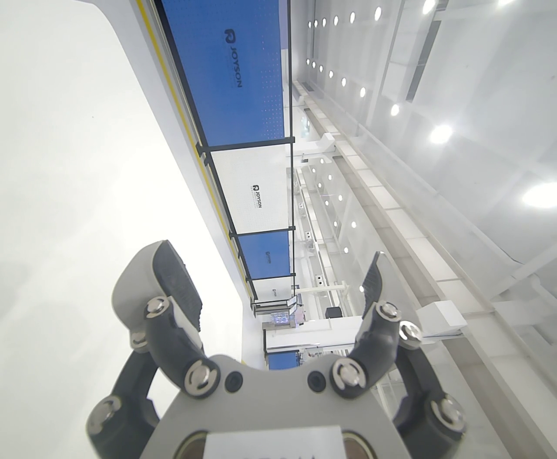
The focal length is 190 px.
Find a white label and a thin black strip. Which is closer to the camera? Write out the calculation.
White label: at (310, 442), depth ≈ 4.8 cm
Thin black strip: at (285, 141), depth ≈ 189.6 cm
Comparison: 4.8 < 189.6
Closer: white label
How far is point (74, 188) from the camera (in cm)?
19.2
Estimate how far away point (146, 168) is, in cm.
30.5
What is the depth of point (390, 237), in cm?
474.4
